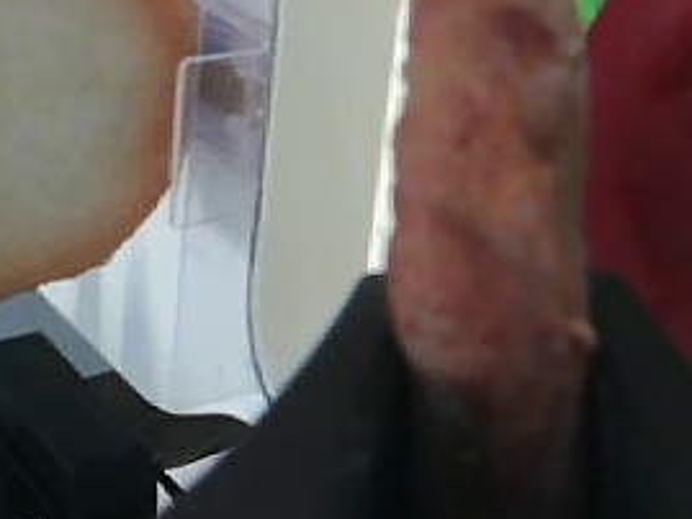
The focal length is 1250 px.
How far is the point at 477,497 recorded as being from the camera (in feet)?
0.336

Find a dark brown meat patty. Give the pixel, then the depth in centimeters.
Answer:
[487,168], 9.9 centimeters

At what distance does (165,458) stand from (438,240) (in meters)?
0.353

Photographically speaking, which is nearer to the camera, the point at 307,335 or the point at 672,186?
the point at 672,186

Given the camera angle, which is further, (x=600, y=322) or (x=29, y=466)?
(x=29, y=466)

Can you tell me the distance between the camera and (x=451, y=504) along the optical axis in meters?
0.104

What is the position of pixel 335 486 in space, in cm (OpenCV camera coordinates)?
(0.0, 1.4, 8.3)

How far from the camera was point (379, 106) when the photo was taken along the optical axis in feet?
0.881

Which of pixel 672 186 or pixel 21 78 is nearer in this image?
pixel 672 186

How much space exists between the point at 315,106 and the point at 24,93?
6.7 cm

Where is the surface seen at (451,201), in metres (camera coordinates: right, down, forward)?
(0.008, -0.004, 0.099)

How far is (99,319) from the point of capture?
1.346 ft

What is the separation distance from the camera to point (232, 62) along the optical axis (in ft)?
0.996

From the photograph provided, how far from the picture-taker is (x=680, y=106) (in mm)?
164

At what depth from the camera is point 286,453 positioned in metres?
0.088

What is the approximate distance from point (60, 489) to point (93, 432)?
0.067 feet

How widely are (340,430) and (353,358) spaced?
0.011 meters

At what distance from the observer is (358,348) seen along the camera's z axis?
10.3cm
